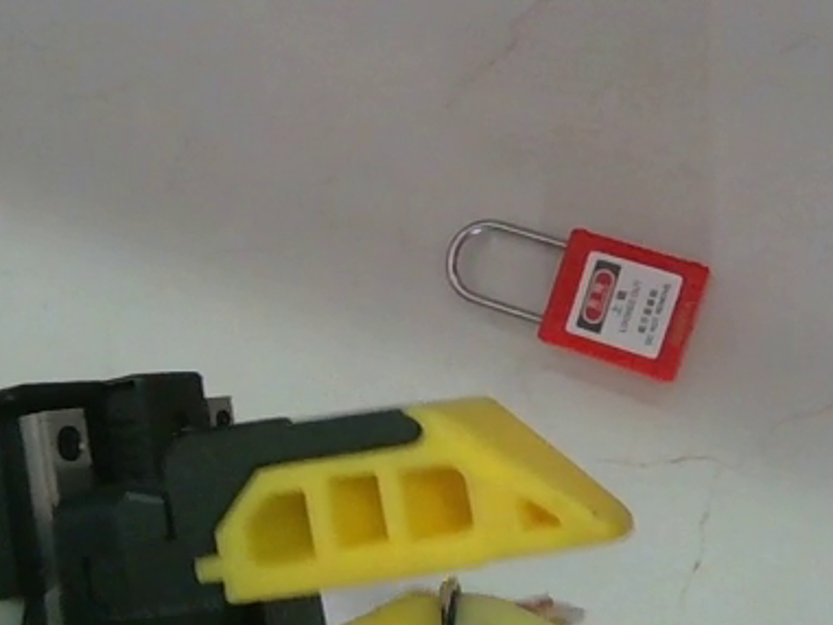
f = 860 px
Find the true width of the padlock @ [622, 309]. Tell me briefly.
About 3.8 centimeters, judging by the image.
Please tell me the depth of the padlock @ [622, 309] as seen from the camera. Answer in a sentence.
Its depth is about 27.1 centimeters.
